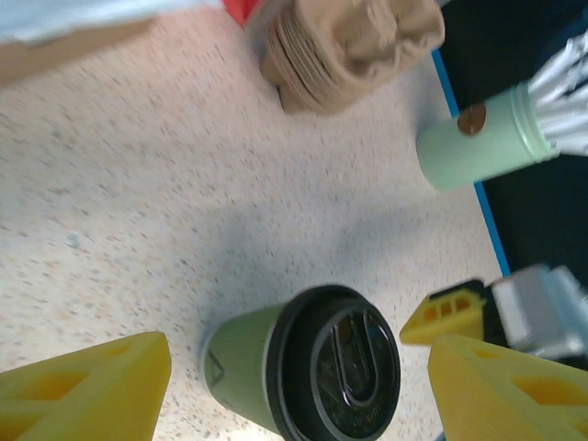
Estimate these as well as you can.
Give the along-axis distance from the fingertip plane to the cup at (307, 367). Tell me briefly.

47 mm along the approach axis.

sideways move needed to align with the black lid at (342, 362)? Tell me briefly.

Just about 21 mm to the right.

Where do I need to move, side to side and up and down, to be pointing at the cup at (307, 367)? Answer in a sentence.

Correction is 4 mm to the right and 61 mm down.

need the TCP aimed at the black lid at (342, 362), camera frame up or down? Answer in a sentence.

The answer is down.

